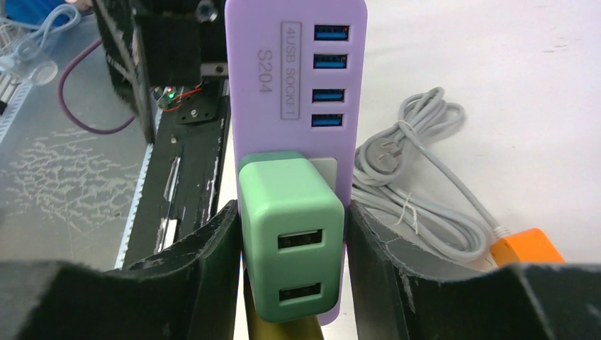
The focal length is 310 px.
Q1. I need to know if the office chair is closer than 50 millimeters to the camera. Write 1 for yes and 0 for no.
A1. can't see any office chair

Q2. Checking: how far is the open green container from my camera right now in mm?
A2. not in the image

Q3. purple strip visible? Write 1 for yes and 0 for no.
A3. 1

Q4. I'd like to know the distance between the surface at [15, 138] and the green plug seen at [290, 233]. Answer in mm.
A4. 725 millimeters

